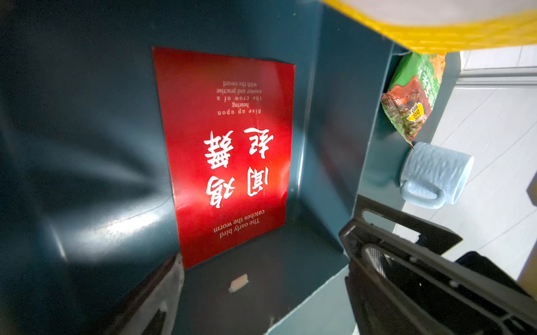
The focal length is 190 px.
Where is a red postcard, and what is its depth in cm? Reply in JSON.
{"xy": [226, 98], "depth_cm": 12.1}
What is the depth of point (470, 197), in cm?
45.4
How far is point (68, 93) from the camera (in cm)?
8.2
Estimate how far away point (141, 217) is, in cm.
11.3
